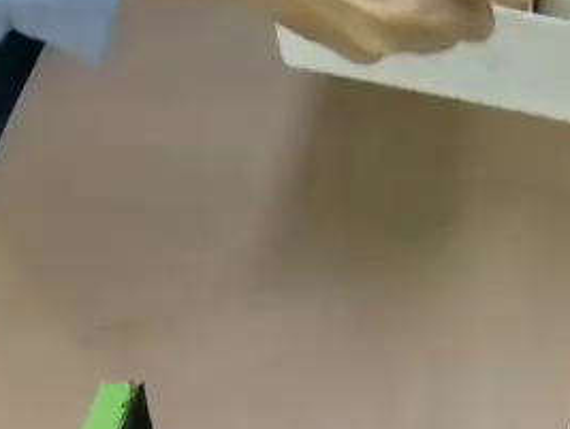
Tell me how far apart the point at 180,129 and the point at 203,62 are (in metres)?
0.068

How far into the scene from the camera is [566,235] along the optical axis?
57.8 cm

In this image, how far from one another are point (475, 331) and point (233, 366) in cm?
17.9

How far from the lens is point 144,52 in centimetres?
68.1

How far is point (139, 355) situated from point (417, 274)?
218mm

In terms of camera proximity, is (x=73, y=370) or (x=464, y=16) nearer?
(x=464, y=16)

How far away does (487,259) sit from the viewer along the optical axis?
57.7cm

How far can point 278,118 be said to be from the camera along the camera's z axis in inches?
25.27

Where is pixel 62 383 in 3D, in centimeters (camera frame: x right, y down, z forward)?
(-17.0, 13.1, 57.0)

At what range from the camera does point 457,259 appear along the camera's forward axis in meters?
0.580

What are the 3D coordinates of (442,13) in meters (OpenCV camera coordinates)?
(0.066, -0.083, 0.311)

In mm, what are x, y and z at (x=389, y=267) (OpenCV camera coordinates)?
(79, 41, 583)

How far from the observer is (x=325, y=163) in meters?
0.621

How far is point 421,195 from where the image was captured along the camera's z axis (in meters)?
0.602

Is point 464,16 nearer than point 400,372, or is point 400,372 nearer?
point 464,16

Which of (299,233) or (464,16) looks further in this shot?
(299,233)

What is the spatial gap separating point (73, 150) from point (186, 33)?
0.487 ft

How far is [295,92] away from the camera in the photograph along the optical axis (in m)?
0.649

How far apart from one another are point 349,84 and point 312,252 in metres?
0.153

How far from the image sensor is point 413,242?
1.932 feet

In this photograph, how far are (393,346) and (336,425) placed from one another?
0.072 metres
